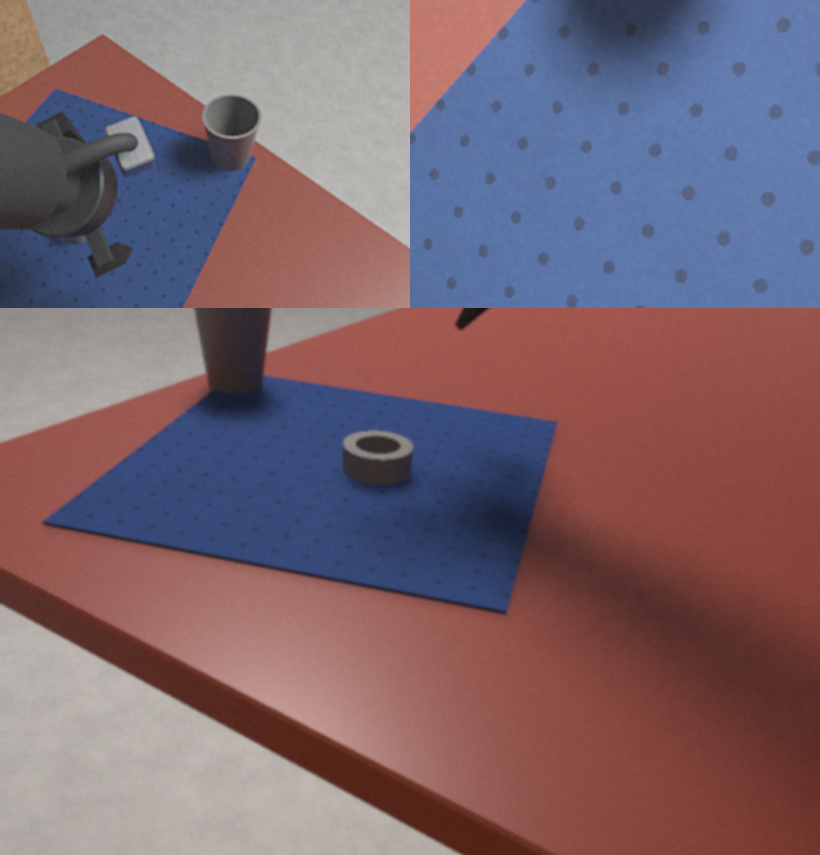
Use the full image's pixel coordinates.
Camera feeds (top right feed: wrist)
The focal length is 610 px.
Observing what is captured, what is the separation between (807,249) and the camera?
181 mm

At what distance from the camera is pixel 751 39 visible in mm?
200

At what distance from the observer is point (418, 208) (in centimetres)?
26.5

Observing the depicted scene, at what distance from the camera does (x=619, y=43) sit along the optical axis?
22.6 centimetres

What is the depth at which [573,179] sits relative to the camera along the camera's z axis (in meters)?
0.23

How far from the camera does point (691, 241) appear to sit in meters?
0.20
